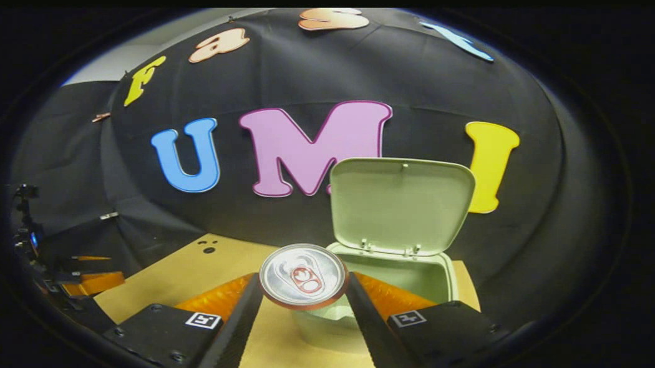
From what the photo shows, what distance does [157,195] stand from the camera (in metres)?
0.664

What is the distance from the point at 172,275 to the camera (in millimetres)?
488

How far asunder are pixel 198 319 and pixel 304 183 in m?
0.453

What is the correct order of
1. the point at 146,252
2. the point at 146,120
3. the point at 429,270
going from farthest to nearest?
1. the point at 146,252
2. the point at 146,120
3. the point at 429,270

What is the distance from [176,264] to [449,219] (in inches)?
36.24

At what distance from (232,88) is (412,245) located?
0.555m

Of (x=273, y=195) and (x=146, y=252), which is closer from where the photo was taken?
(x=273, y=195)

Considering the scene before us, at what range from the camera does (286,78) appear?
0.388 m

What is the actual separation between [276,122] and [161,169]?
1.706 ft

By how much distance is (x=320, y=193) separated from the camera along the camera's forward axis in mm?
504

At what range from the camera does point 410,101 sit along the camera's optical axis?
36.4cm

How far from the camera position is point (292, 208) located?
55.7 cm

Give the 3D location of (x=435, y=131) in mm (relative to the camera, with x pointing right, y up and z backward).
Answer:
(241, 137, -378)

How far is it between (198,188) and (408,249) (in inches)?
25.53

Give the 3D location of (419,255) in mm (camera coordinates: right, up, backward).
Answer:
(152, -123, -271)

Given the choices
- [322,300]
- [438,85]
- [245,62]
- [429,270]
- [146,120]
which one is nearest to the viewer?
[322,300]

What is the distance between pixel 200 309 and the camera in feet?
0.220

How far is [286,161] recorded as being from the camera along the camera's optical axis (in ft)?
1.568

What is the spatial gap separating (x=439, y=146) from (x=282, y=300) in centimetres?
44.2

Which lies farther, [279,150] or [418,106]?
[279,150]

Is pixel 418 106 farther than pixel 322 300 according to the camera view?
Yes

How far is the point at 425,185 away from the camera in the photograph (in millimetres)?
230

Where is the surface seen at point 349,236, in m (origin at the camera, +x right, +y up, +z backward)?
(0.036, -0.096, -0.306)
